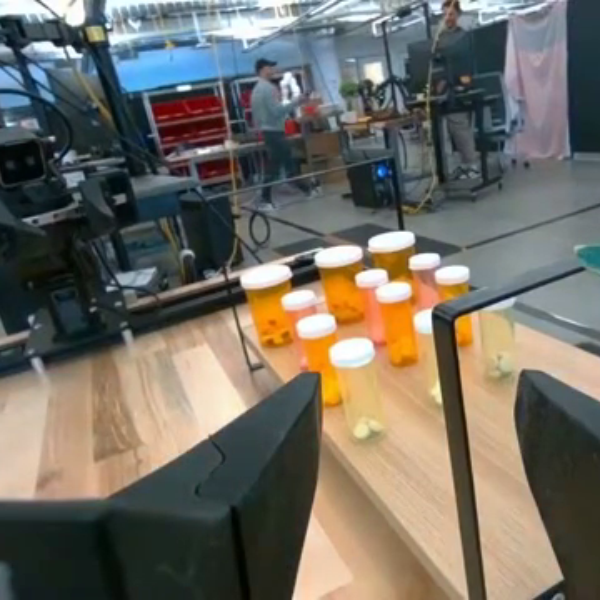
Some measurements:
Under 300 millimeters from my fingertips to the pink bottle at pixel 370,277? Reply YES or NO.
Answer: NO
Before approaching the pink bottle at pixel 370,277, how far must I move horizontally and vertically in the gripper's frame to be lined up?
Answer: left 9 millimeters, down 105 millimeters
